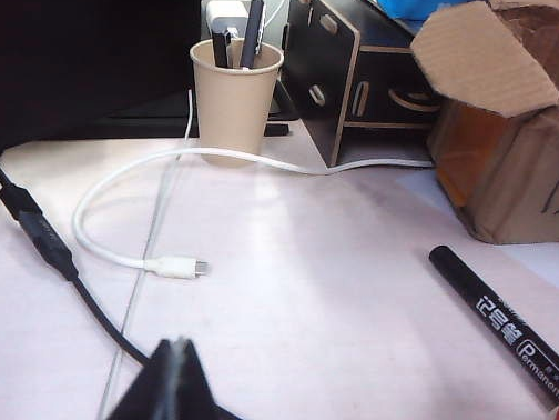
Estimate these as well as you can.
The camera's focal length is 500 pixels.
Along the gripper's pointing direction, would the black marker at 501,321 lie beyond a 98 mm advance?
yes

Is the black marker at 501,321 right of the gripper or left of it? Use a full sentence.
The black marker at 501,321 is positioned to the gripper's right.

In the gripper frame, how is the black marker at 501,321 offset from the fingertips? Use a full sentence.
In the end effector's own frame, reaching the black marker at 501,321 takes a move of 162 mm to the right, 140 mm down and 140 mm forward.

